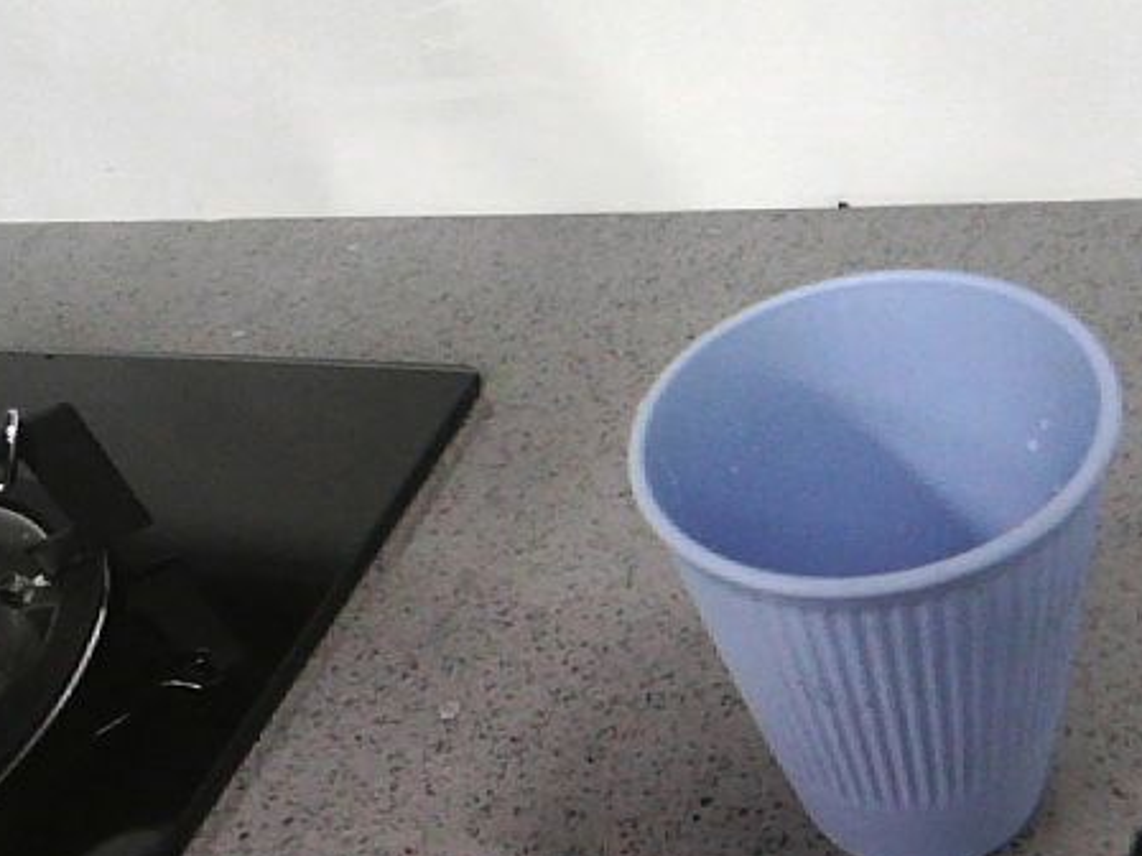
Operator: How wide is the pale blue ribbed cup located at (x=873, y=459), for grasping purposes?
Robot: Maybe 7.5cm.
